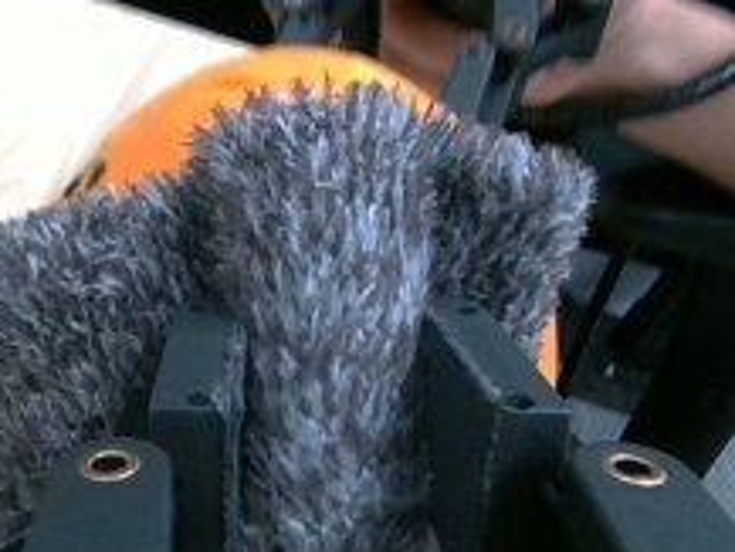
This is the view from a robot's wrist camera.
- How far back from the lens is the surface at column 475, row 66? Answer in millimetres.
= 172
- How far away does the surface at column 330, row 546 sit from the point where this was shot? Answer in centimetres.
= 8.7
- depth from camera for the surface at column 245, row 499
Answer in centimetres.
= 8.7
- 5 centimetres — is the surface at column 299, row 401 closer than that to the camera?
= no
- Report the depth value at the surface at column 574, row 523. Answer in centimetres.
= 7.0
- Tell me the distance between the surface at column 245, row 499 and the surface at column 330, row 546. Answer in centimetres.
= 1.2
